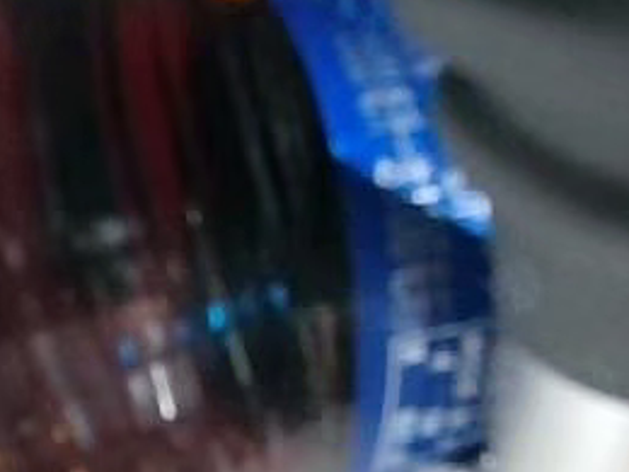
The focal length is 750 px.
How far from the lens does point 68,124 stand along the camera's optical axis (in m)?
0.077

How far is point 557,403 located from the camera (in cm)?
7.5

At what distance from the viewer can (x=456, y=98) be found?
0.214 ft

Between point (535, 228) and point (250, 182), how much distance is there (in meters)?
0.030

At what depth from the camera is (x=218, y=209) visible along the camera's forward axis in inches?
3.09

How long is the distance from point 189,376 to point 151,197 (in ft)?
0.061

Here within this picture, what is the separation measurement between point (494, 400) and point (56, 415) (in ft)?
0.157

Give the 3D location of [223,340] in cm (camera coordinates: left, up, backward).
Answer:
(0.9, -1.1, -7.8)

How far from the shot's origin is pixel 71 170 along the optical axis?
0.076m

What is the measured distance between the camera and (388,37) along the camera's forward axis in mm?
85

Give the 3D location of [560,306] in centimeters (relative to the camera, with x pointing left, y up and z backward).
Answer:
(-2.1, -0.6, -6.8)

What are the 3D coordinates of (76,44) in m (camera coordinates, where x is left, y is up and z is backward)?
(0.024, 0.019, -0.081)

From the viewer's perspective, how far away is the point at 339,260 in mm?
82

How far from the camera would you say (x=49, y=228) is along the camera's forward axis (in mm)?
74

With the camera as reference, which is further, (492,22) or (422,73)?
(422,73)

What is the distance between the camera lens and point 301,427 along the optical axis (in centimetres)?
8.4

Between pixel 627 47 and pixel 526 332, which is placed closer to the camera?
pixel 627 47

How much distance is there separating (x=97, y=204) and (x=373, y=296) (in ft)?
0.100
